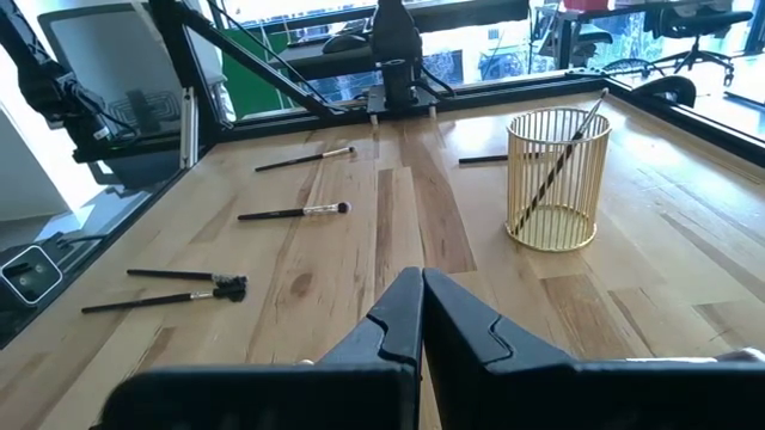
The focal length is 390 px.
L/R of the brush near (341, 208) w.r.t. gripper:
left
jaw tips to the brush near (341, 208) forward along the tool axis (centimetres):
32
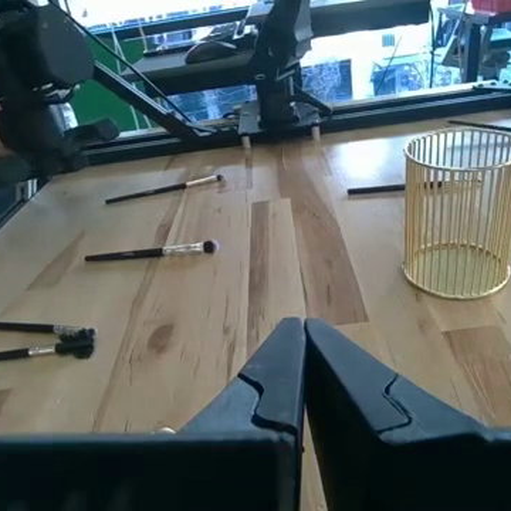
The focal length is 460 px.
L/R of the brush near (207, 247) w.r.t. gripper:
left
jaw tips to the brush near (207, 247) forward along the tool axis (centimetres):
32
